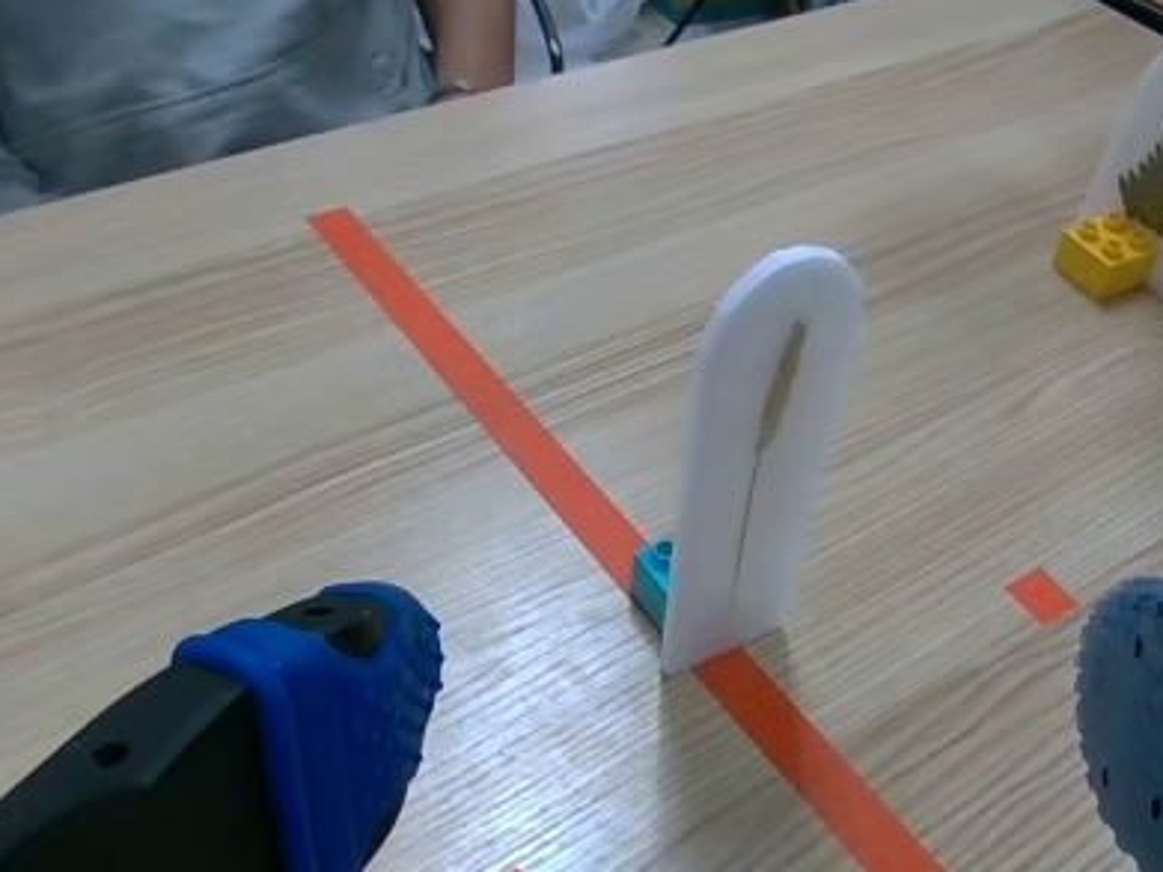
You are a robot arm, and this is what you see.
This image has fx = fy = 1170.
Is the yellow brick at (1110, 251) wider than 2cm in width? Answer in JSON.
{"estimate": true}

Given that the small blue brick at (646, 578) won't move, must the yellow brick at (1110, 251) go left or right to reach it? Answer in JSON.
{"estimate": "left"}

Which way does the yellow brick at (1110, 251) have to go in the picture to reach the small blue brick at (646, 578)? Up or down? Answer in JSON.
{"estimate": "down"}

